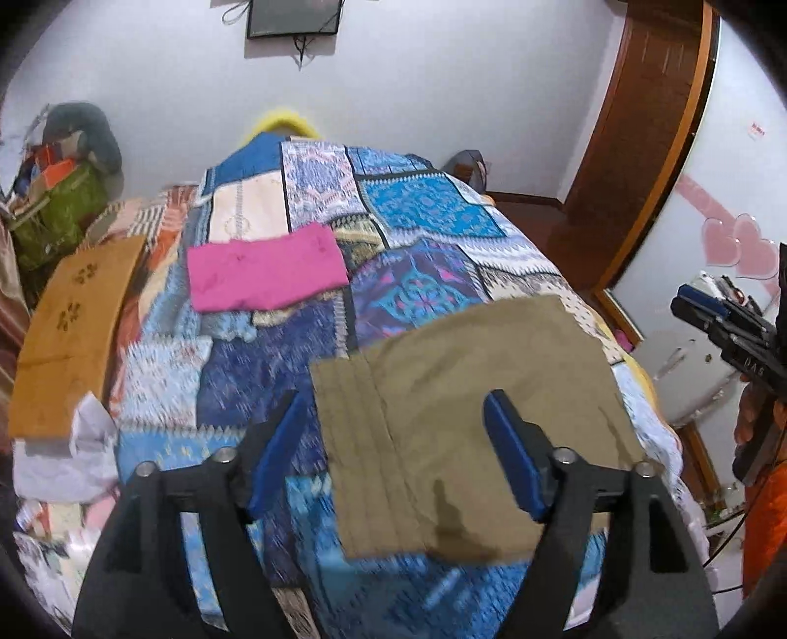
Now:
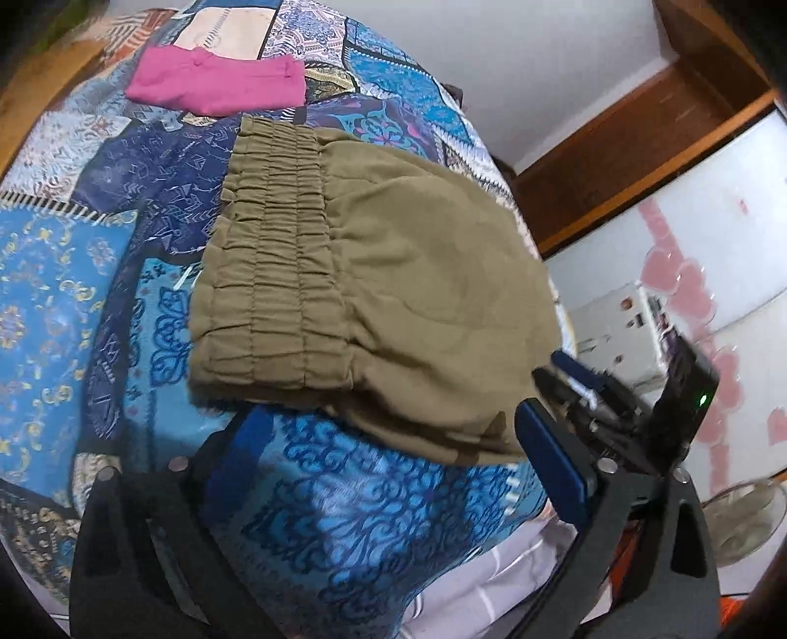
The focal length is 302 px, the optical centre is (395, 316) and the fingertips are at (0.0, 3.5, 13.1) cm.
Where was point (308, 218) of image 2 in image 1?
[383, 452]
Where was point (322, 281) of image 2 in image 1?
[402, 503]
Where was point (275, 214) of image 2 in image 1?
[363, 457]
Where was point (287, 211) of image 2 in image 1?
[369, 451]
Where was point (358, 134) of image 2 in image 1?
[401, 311]
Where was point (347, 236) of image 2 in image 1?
[412, 453]
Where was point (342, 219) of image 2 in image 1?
[405, 442]
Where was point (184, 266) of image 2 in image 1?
[313, 476]
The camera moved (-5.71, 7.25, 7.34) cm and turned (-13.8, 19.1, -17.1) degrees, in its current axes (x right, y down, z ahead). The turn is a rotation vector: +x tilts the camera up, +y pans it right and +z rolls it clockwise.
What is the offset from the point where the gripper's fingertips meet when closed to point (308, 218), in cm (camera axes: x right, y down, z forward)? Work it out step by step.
Match in image 1: (383, 452)
Lens distortion: too large to triangulate
Depth by eye ≈ 12.8 cm
Right of the camera ≈ -3.9 cm
Down from the camera ≈ -4.5 cm
Offset = (right, down, depth) - fingertips = (-3.9, -4.5, 12.8) - (0.0, 3.5, 13.1) = (-3.9, -8.0, -0.3) cm
If I closed now, would that point be between the fingertips? no
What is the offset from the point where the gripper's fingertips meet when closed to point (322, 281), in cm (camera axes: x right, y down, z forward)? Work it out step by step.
Match in image 1: (402, 503)
Lens distortion: too large to triangulate
Depth by eye ≈ 11.1 cm
Right of the camera = (x - centre x) · depth / focal length = (322 - 395) · 11.1 / 302 = -2.7 cm
Down from the camera = (y - centre y) · depth / focal length = (281 - 316) · 11.1 / 302 = -1.3 cm
Offset = (right, down, depth) - fingertips = (-2.7, -1.3, 11.1) - (0.0, 3.5, 13.1) = (-2.7, -4.8, -2.0) cm
If I closed now, would that point be between the fingertips? no
